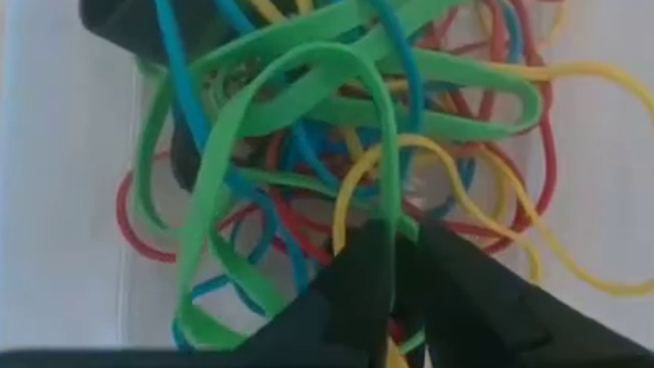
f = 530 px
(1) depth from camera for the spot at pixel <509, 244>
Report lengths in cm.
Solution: 16
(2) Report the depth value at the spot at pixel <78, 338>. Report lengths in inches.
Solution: 6
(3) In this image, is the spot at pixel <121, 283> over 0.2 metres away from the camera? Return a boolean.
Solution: false
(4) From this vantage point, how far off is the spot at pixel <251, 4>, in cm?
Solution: 11
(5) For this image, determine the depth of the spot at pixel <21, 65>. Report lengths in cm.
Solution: 14
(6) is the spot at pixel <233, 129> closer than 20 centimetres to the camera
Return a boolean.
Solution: true
